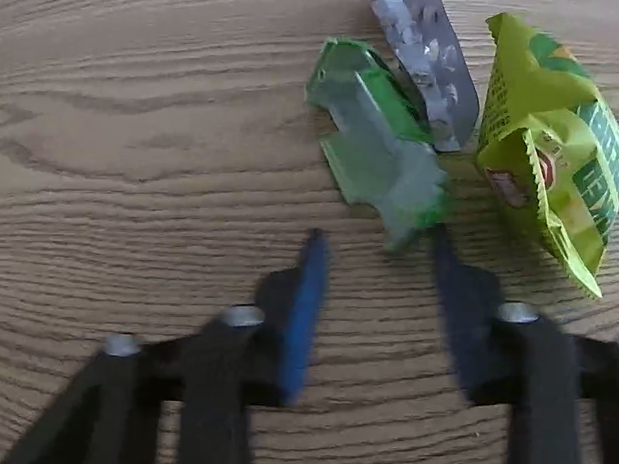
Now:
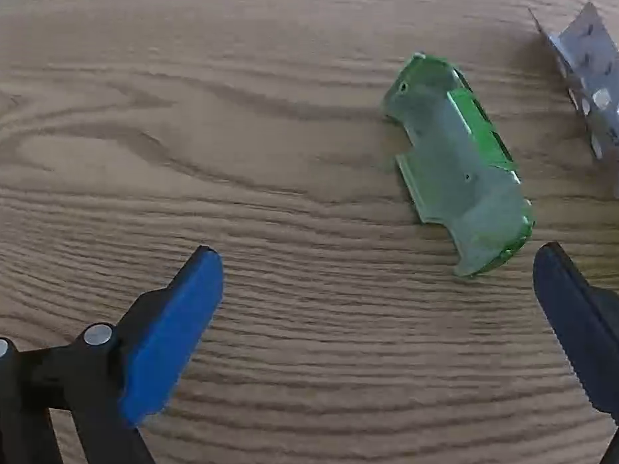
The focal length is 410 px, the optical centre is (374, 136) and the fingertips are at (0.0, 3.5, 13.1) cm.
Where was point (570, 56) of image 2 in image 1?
[406, 11]
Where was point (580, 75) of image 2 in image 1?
[414, 29]
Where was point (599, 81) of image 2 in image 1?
[430, 32]
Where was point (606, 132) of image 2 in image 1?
[437, 83]
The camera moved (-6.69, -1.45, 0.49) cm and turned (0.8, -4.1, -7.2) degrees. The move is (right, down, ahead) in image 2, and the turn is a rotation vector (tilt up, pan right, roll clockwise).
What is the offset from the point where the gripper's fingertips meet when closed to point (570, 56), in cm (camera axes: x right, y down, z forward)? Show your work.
Match in image 1: (406, 11)
Lens distortion: too large to triangulate
Depth ~ 19.2 cm
Right of the camera ~ 10.1 cm
Down from the camera ~ -4.2 cm
Offset = (right, down, depth) - fingertips = (10.1, -4.2, 19.2) - (0.0, 3.5, 13.1) = (10.1, -7.7, 6.1) cm
Between the fingers? no
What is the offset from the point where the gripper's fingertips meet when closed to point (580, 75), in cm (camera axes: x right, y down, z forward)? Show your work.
Match in image 1: (414, 29)
Lens distortion: too large to triangulate
Depth ~ 17.8 cm
Right of the camera ~ 9.9 cm
Down from the camera ~ -2.9 cm
Offset = (right, down, depth) - fingertips = (9.9, -2.9, 17.8) - (0.0, 3.5, 13.1) = (9.9, -6.4, 4.7) cm
Between the fingers? no
